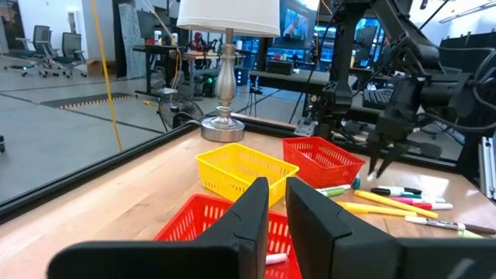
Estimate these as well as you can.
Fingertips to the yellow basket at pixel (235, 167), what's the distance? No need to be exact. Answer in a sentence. The separation between the fingertips and the yellow basket at pixel (235, 167) measures 0.42m.
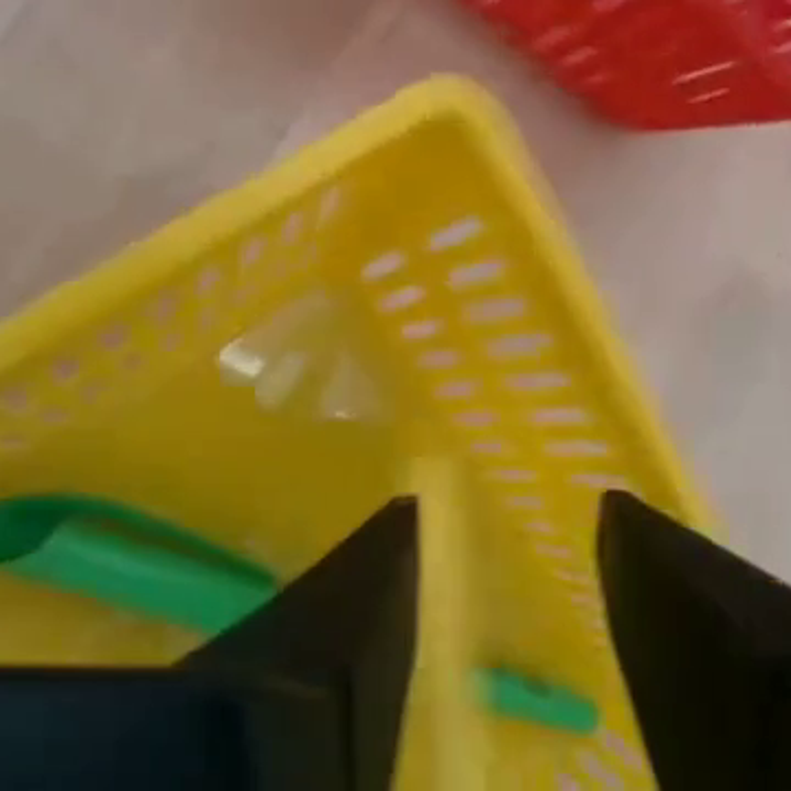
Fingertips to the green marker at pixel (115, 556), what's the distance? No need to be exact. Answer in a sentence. The separation between the fingertips and the green marker at pixel (115, 556) measures 0.07m.
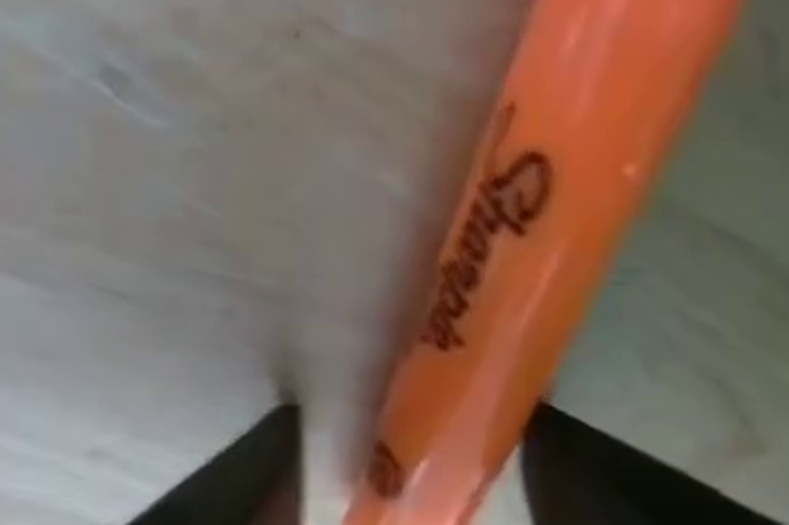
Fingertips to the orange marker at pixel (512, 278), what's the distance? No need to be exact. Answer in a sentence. The separation between the fingertips and the orange marker at pixel (512, 278) measures 0.04m.
